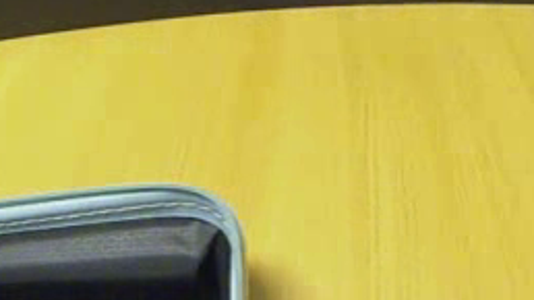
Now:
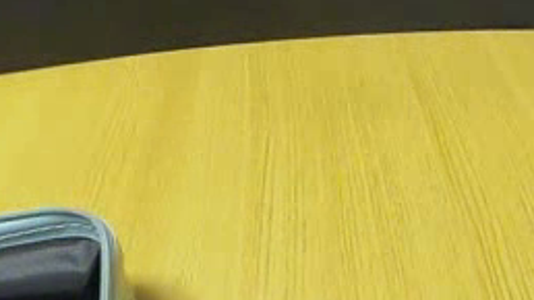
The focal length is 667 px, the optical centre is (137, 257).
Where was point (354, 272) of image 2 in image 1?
[472, 258]
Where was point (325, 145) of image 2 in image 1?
[429, 119]
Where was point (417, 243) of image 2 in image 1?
[533, 229]
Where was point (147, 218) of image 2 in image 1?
[243, 192]
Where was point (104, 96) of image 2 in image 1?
[184, 58]
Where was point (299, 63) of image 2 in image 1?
[391, 31]
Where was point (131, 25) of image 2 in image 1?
out of view
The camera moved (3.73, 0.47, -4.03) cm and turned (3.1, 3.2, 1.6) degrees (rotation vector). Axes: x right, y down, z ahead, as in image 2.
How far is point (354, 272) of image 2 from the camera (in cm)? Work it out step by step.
In image 1: (472, 258)
Lens distortion: too large to triangulate
Depth by eye ≈ 39.7 cm
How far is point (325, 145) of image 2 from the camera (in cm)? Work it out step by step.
In image 1: (429, 119)
Lens distortion: too large to triangulate
Depth by eye ≈ 50.0 cm
